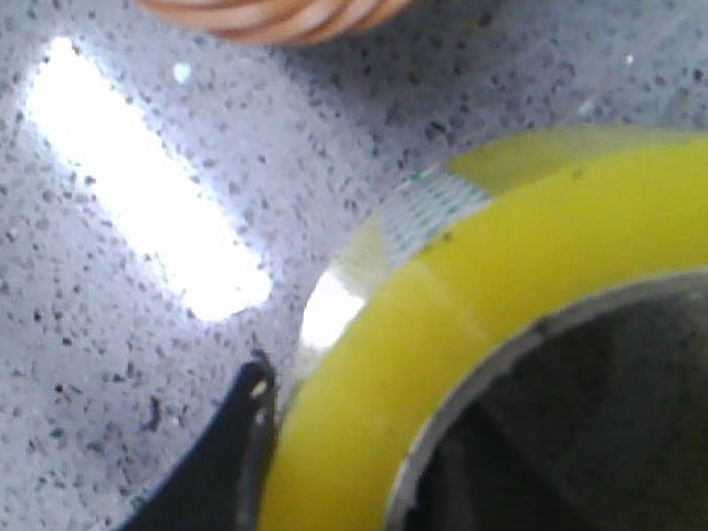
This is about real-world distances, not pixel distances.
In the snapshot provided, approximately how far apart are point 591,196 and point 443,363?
0.89 inches

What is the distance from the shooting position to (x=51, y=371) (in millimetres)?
166

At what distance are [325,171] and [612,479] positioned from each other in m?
0.087

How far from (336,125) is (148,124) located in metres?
0.042

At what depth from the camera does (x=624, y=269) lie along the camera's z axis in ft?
0.251

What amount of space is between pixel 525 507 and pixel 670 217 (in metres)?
0.032

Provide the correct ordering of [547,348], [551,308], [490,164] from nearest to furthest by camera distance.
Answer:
[551,308] < [490,164] < [547,348]

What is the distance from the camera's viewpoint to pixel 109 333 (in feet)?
0.543

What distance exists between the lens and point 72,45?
0.525 feet

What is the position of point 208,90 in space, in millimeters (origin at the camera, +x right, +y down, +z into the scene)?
(-32, -38, 161)

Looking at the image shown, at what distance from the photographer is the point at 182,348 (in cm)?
16.6

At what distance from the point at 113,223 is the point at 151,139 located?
2.0 centimetres

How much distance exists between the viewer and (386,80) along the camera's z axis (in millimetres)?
161

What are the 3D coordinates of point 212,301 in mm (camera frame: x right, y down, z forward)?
(-31, 8, 166)

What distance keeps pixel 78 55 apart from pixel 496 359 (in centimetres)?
12.4

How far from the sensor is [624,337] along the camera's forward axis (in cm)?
15.5

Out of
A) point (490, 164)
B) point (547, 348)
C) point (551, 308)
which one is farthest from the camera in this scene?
point (547, 348)

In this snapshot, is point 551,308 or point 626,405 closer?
point 551,308

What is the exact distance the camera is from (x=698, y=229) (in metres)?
0.076

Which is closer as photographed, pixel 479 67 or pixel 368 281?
pixel 368 281

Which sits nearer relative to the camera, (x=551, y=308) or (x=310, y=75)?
(x=551, y=308)

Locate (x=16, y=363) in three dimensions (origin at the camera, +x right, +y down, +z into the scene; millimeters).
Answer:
(-75, 22, 166)

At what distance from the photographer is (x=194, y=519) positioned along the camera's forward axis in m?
0.076
